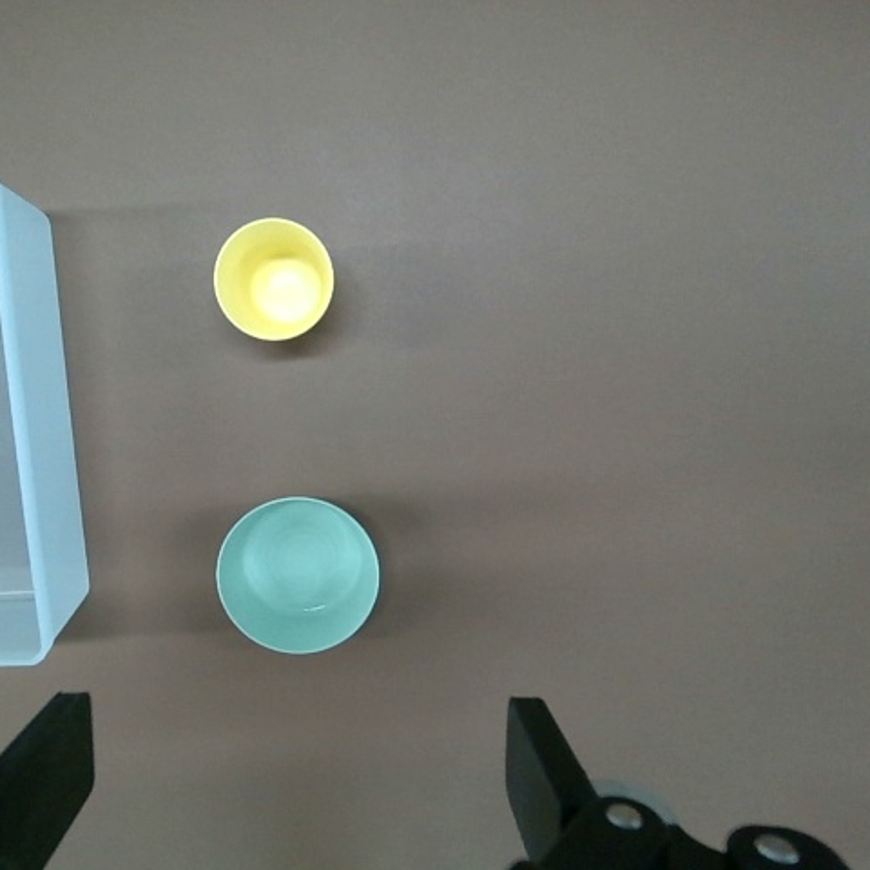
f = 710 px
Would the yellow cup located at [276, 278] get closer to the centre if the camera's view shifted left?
Yes.
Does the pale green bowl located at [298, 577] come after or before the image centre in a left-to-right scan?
Before.
